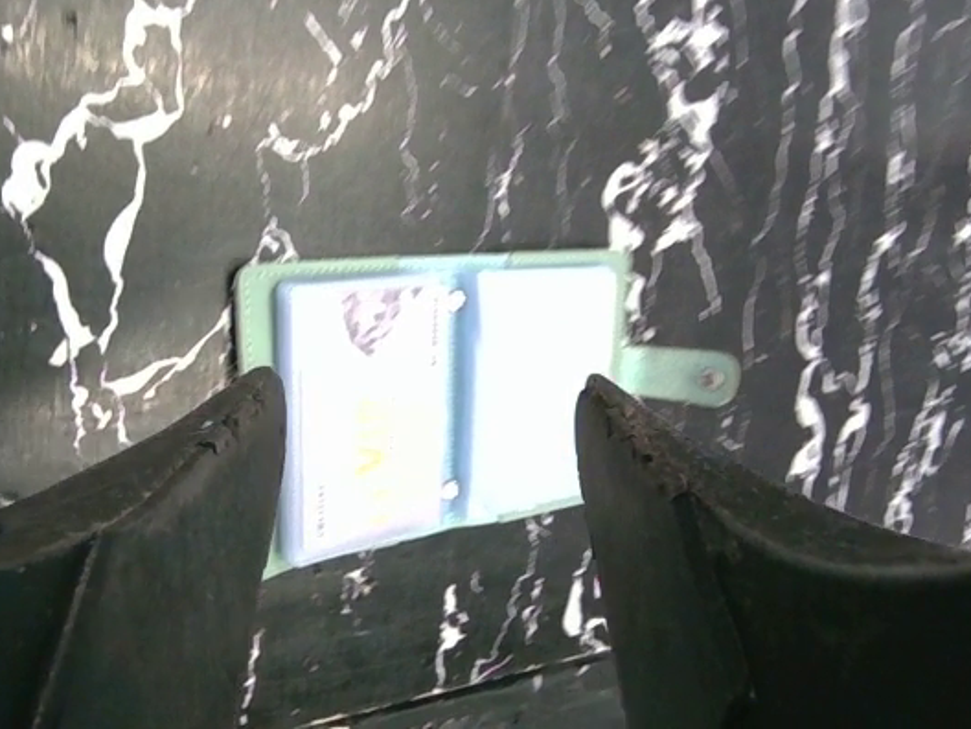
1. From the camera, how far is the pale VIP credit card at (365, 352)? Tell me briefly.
26.0 cm, roughly.
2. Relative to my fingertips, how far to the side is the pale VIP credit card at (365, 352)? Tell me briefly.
Around 2.2 cm to the left.
